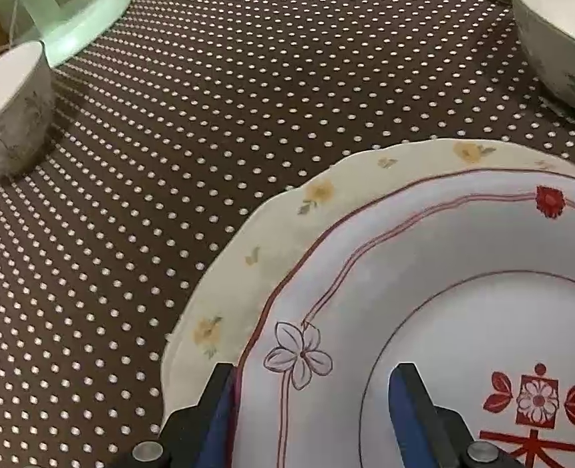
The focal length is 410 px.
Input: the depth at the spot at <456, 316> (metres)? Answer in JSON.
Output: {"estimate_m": 0.129}
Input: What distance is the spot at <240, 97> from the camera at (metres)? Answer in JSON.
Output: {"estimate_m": 0.260}
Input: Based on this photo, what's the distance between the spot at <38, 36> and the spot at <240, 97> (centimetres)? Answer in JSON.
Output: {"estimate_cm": 33.7}
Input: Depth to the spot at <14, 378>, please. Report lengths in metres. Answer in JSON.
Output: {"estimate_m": 0.189}
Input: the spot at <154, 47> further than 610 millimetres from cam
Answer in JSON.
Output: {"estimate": false}
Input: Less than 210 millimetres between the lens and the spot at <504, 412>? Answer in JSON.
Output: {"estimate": true}
